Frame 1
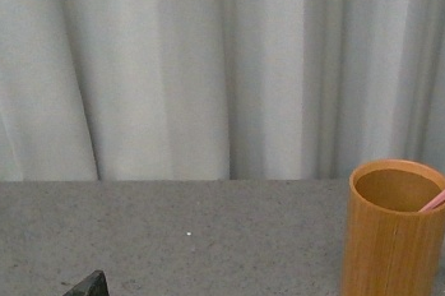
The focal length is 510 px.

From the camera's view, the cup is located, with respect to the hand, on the right.
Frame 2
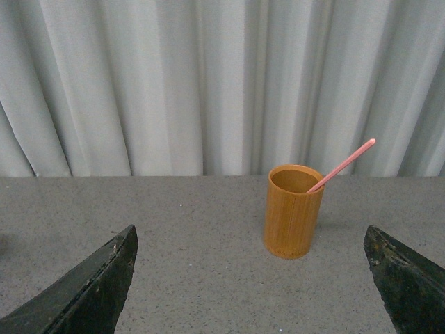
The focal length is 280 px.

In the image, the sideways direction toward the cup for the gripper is right.
